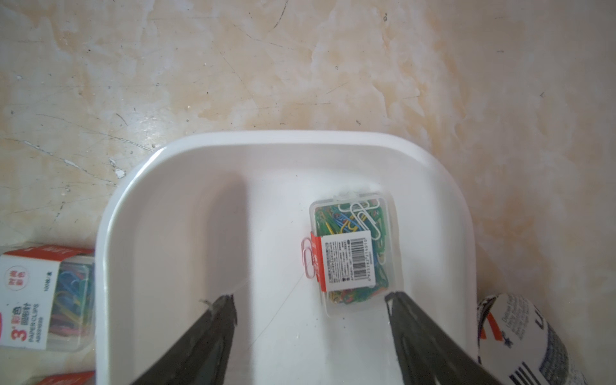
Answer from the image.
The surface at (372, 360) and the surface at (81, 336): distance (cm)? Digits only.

20.7

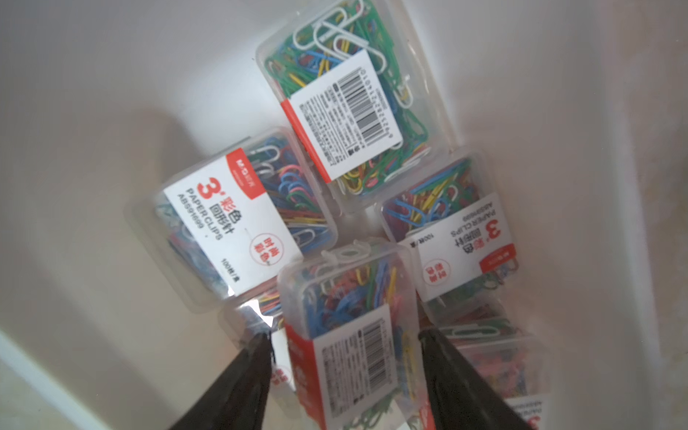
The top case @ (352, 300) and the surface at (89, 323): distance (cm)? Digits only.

8.2

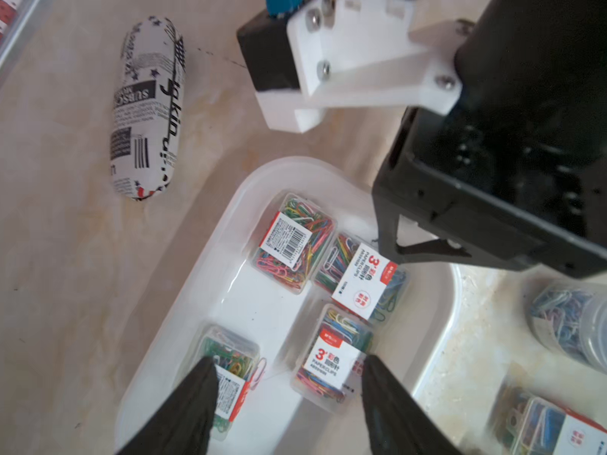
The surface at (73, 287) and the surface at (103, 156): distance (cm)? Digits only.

12.4

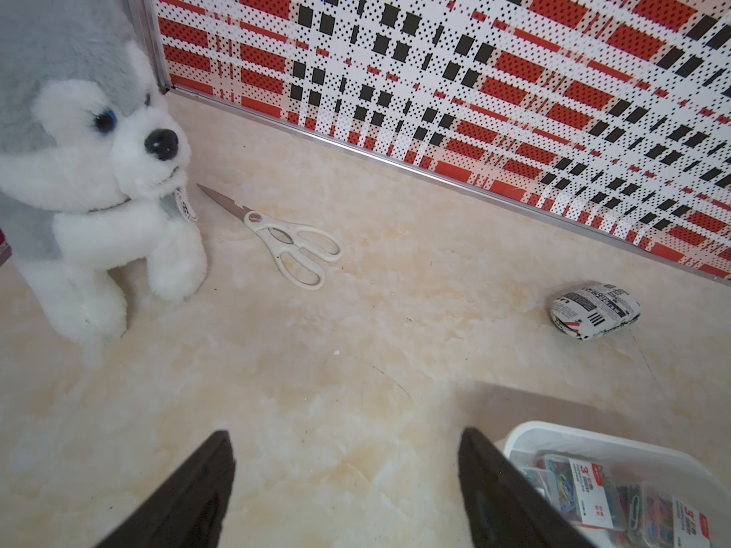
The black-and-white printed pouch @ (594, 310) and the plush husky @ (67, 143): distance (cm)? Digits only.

54.1

